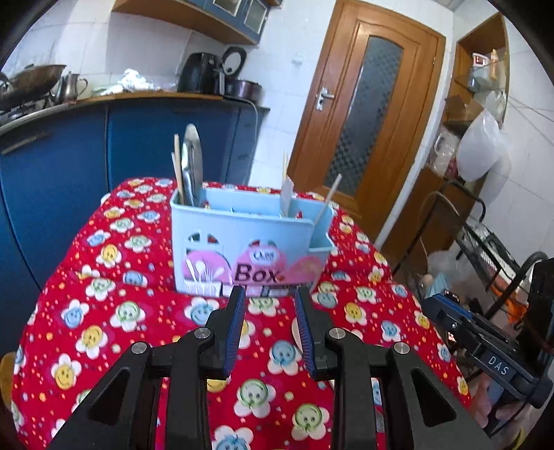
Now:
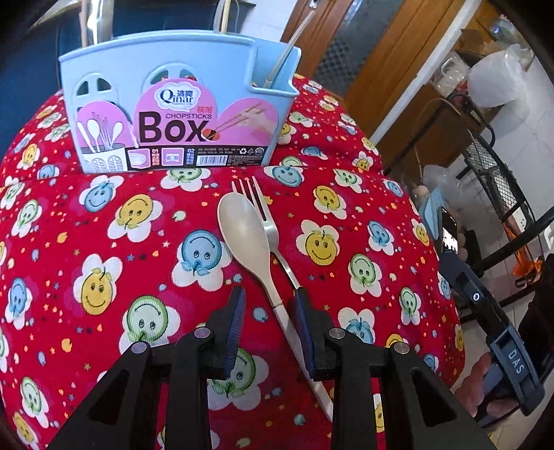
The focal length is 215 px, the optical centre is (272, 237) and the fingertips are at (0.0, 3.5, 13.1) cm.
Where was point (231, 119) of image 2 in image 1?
[294, 270]
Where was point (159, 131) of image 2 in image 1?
[248, 276]
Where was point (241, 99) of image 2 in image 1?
[303, 258]
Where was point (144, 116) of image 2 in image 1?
[240, 266]
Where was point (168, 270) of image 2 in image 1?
[265, 364]
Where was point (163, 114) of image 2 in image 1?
[253, 266]
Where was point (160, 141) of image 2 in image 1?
[248, 281]
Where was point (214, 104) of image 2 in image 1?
[286, 261]
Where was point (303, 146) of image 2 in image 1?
[332, 271]
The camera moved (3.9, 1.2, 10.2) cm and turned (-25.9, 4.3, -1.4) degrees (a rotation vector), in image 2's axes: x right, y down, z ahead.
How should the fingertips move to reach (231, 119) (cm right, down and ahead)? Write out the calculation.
Match in image 1: (294, 270)
Lens distortion: too large to triangulate
Depth by eye ≈ 14.0 cm
Right of the camera ≈ -3.1 cm
Down from the camera ≈ -8.7 cm
Offset = (right, down, depth) - fingertips = (-3.1, -8.7, 14.0) - (0.0, 3.5, 13.1) = (-3.1, -12.2, 0.9) cm
Between the fingers? no
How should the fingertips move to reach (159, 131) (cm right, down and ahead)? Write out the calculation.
Match in image 1: (248, 276)
Lens distortion: too large to triangulate
Depth by eye ≈ 12.6 cm
Right of the camera ≈ -8.2 cm
Down from the camera ≈ -7.7 cm
Offset = (right, down, depth) - fingertips = (-8.2, -7.7, 12.6) - (0.0, 3.5, 13.1) = (-8.2, -11.2, -0.5) cm
Between the fingers? no
